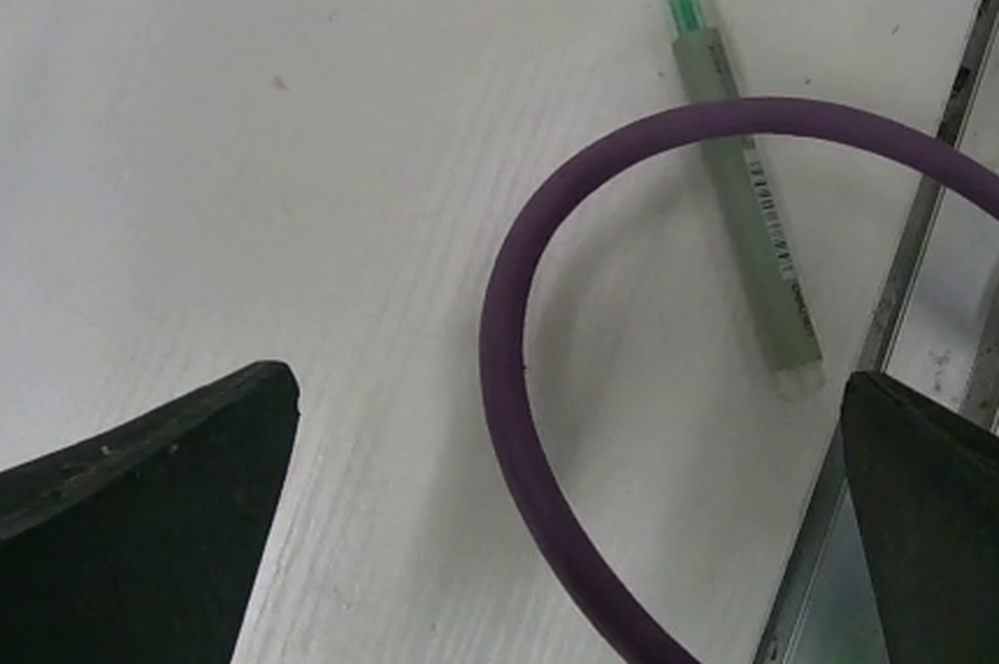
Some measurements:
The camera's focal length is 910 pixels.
what sideways move puts the gripper in line with the pale-green marker @ (737,172)? Reply in plain English.
Answer: The horizontal offset in the image from the tool tip to the pale-green marker @ (737,172) is 3.5 centimetres to the right.
How far ahead, along the approach direction, is the pale-green marker @ (737,172) from the gripper fingers? Reply in plain English.
Answer: Depth-wise, along the approach, the pale-green marker @ (737,172) lies in front of the fingers by 6.0 centimetres.
